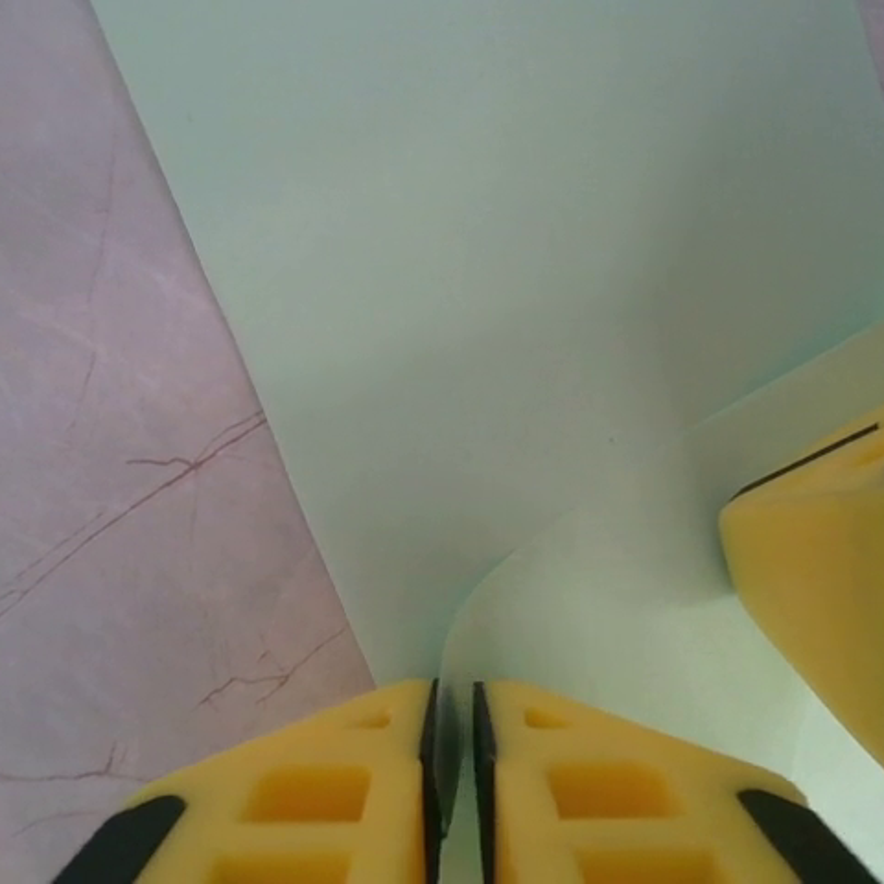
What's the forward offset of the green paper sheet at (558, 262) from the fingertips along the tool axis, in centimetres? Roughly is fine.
3
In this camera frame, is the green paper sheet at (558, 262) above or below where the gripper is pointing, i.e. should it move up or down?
up
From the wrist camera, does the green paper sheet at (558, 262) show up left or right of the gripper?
right
